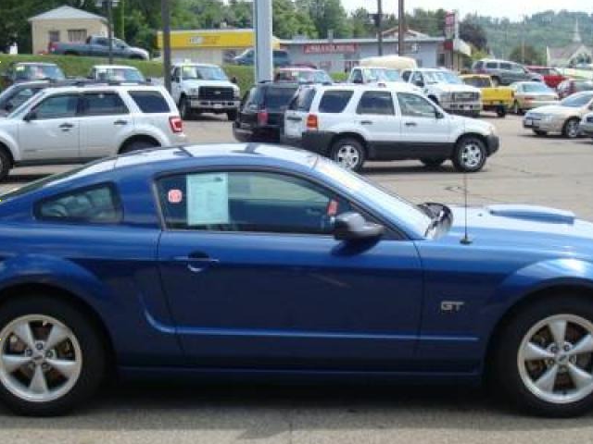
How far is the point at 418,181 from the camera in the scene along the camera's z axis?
58.4 ft

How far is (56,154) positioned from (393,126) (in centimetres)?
677

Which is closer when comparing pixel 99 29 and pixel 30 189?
pixel 30 189

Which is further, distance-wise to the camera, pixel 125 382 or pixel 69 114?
pixel 69 114

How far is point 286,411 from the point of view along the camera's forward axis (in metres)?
5.30

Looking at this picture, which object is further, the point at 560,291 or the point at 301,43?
the point at 301,43

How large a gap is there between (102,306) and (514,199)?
11.1m

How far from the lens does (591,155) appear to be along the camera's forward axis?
2358 centimetres

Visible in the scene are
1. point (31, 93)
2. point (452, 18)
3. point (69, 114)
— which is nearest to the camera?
point (69, 114)

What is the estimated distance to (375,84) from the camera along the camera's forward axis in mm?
19657

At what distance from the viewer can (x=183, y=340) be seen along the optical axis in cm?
510

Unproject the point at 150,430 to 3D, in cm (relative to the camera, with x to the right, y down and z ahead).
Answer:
(-79, 113, 502)

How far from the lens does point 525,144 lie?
2749 cm

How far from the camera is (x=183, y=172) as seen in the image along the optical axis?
5.32m

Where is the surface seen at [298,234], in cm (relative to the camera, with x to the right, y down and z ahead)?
(1, 7, 519)

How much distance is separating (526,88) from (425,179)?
25350 millimetres

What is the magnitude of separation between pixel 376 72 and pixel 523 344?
32895 millimetres

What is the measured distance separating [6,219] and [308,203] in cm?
171

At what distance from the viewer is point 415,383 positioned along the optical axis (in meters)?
5.21

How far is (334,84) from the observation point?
1958 centimetres

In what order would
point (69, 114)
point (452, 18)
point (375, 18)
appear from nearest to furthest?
point (69, 114)
point (375, 18)
point (452, 18)

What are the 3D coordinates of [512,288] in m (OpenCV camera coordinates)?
(1.17, 0.36, 5.05)

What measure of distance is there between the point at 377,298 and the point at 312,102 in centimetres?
1433
